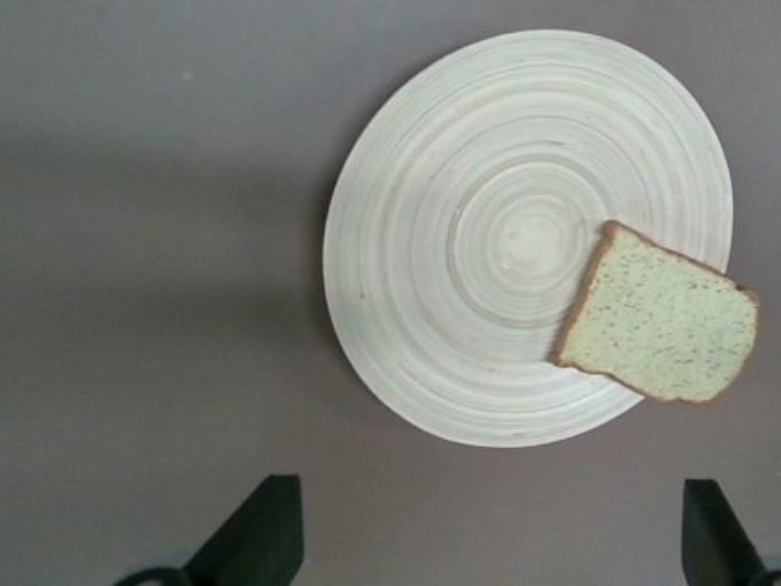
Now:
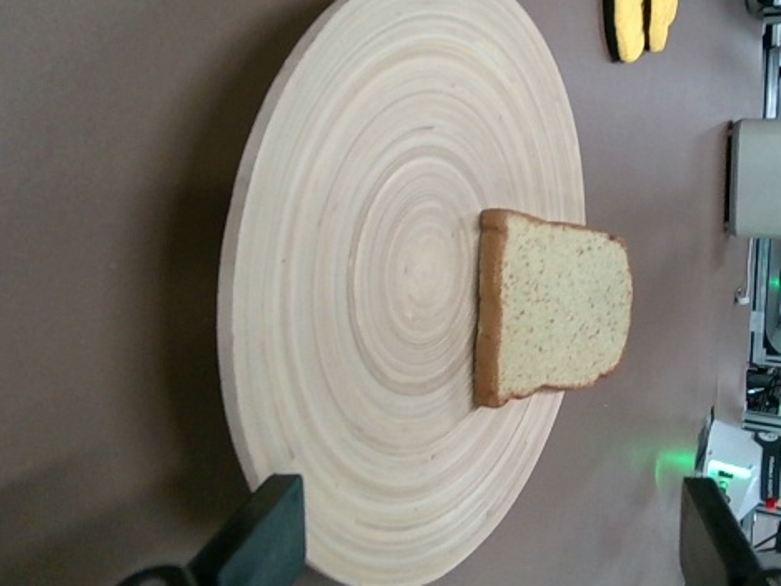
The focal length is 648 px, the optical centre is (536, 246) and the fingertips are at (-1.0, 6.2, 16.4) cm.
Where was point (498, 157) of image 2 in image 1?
[636, 183]
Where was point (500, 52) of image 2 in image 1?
[645, 103]
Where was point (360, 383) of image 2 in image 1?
[442, 288]
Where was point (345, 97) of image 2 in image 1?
[470, 105]
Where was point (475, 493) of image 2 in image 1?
[515, 415]
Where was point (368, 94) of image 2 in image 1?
[495, 107]
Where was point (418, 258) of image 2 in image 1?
[527, 231]
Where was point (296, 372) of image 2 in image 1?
[385, 255]
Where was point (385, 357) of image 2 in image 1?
[472, 283]
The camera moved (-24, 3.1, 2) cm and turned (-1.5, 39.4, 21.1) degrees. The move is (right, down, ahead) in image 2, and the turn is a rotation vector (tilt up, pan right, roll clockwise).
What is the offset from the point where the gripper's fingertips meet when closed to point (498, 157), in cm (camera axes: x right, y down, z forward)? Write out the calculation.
Match in image 1: (636, 183)
Lens distortion: small
With the camera's turn undone = (636, 183) rotated by (1.5, -39.4, -21.1) degrees = (122, 211)
Disparity in x = 122 - 498 = -376 px
Pixels from centre = 122 - 536 = -414 px
Depth = (focal length · move right - pixels from centre · move ahead) / disparity = (648 · (-24) - (-414) · 2) / (-376) = (-15552 - (-828)) / (-376) = -14724 / (-376) = 39.2 cm
Right of the camera = (x - centre x) · depth / focal length = (498 - 536) · 39.2 / 648 = -2.3 cm
Down from the camera = (y - centre y) · depth / focal length = (157 - 246) · 39.2 / 648 = -5.4 cm
Offset = (right, down, depth) - fingertips = (-2.3, -5.4, 39.2) - (-1.0, 6.2, 16.4) = (-1.3, -11.6, 22.8) cm
Would the fingertips close on that exact spot? no
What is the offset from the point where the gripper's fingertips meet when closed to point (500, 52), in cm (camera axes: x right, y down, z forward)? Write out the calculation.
Match in image 1: (645, 103)
Lens distortion: small
With the camera's turn undone = (645, 103) rotated by (1.5, -39.4, -21.1) degrees = (95, 118)
Disparity in x = 95 - 500 = -405 px
Pixels from centre = 95 - 536 = -441 px
Depth = (focal length · move right - pixels from centre · move ahead) / disparity = (648 · (-24) - (-441) · 2) / (-405) = (-15552 - (-882)) / (-405) = -14670 / (-405) = 36.2 cm
Right of the camera = (x - centre x) · depth / focal length = (500 - 536) · 36.2 / 648 = -2.0 cm
Down from the camera = (y - centre y) · depth / focal length = (52 - 246) · 36.2 / 648 = -10.8 cm
Offset = (right, down, depth) - fingertips = (-2.0, -10.8, 36.2) - (-1.0, 6.2, 16.4) = (-1.0, -17.0, 19.8) cm
Would the fingertips close on that exact spot? no
